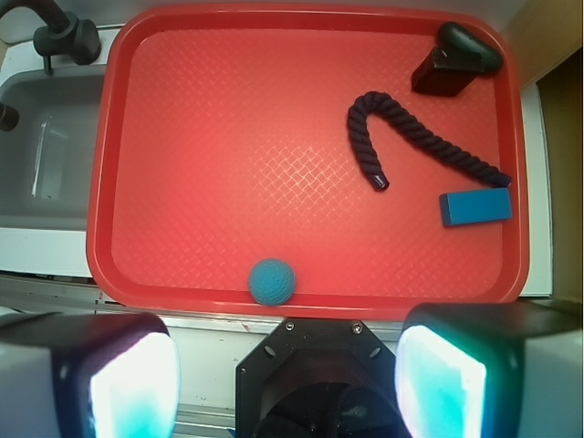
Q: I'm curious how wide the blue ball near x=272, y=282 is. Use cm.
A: approx. 4.0 cm
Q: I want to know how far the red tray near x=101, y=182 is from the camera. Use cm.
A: approx. 27.3 cm
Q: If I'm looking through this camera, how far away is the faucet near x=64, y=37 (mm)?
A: approx. 268 mm
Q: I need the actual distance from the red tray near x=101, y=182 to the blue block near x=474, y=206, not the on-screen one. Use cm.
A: approx. 34.4 cm
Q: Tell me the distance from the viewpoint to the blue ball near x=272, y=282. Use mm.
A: approx. 250 mm
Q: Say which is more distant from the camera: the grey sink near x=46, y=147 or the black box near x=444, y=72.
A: the grey sink
